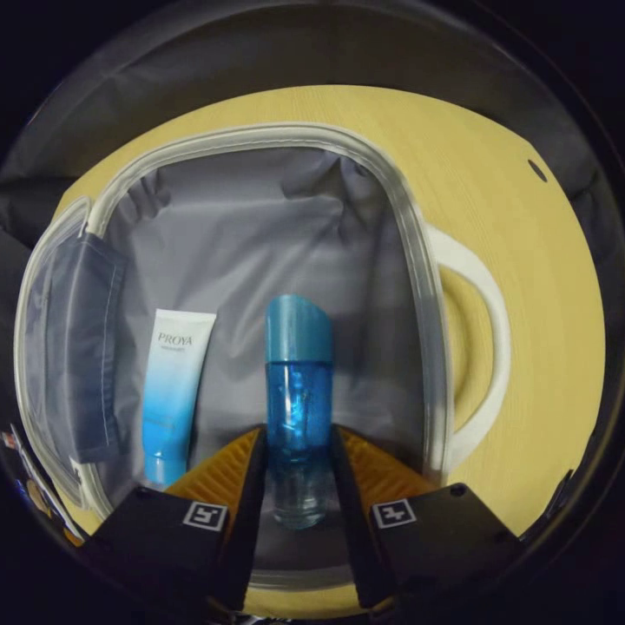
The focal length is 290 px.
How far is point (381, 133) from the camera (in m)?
0.22
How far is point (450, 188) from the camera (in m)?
0.20
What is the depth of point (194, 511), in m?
0.07
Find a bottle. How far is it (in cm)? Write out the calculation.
Pixel: (298, 408)
Edge pixels: (267, 412), (331, 411)
Apparent size = √((331 - 267)² + (412 - 411)²) = 64 px
True size ≈ 3.4 cm
Depth = focal length · true size / apparent size = 290 · 3.4 / 64 = 15.4 cm
